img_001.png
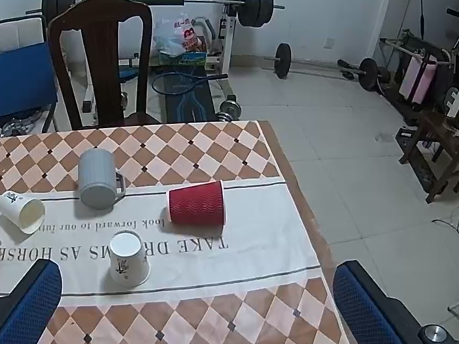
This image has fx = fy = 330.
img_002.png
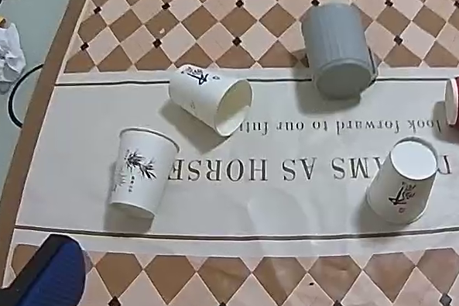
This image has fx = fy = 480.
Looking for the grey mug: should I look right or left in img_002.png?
right
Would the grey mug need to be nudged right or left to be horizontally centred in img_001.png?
right
